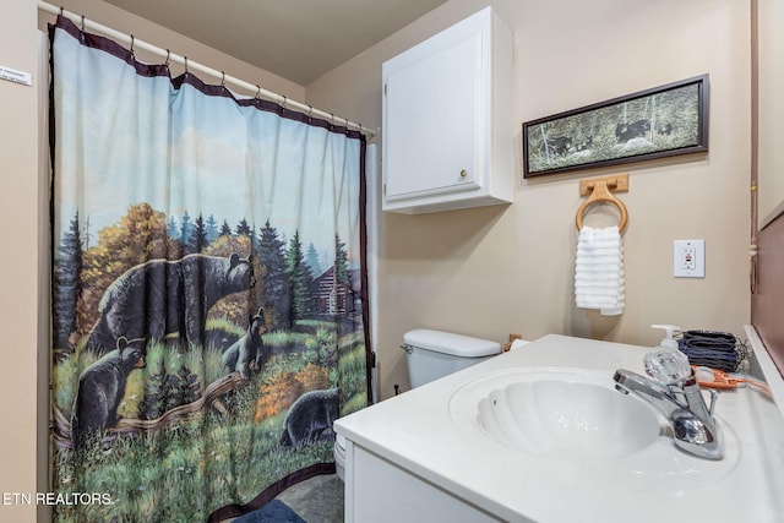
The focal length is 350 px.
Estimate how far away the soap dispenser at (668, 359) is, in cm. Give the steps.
Opposite edges: (653, 324), (677, 386)
Physical size ≈ 11.3 cm
Apparent size = sqrt((677 - 653)^2 + (386 - 324)^2) = 66 px
Depth = focal length * physical size / apparent size = 350 * 11.3 / 66 = 59.9 cm
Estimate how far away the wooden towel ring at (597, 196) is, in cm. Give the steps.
Opposite edges: (620, 175), (620, 233)
Physical size ≈ 20.8 cm
Apparent size = 233 - 175 = 58 px
Depth = focal length * physical size / apparent size = 350 * 20.8 / 58 = 125.5 cm
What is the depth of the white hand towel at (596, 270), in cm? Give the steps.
Opposite edges: (606, 227), (606, 315)
Physical size ≈ 30.1 cm
Apparent size = 315 - 227 = 88 px
Depth = focal length * physical size / apparent size = 350 * 30.1 / 88 = 119.7 cm
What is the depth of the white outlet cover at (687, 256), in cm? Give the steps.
Opposite edges: (689, 239), (689, 278)
Physical size ≈ 12.3 cm
Apparent size = 278 - 239 = 39 px
Depth = focal length * physical size / apparent size = 350 * 12.3 / 39 = 110.4 cm
